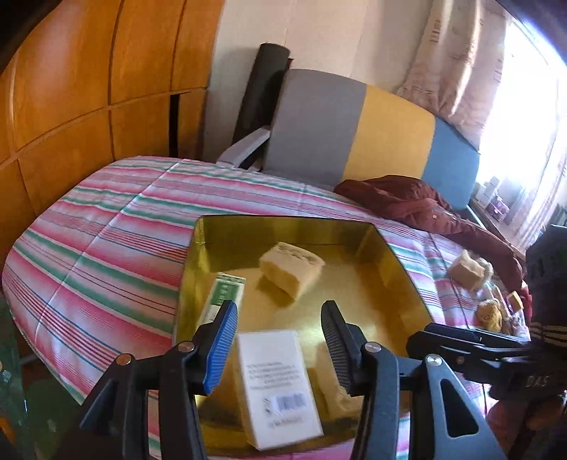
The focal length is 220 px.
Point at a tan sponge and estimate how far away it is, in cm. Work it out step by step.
Pixel: (288, 265)
Edge pixels: (269, 250), (312, 282)
Apparent size = √((312 − 269)² + (282 − 250)²) = 54 px
Actual size ≈ 6.9 cm
Distance = focal length × actual size ÷ apparent size = 220 × 6.9 ÷ 54 = 28.1 cm
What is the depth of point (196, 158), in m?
1.218
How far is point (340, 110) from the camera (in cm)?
80.4
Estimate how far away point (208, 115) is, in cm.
114.2
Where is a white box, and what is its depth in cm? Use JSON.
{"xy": [278, 409], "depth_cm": 12.5}
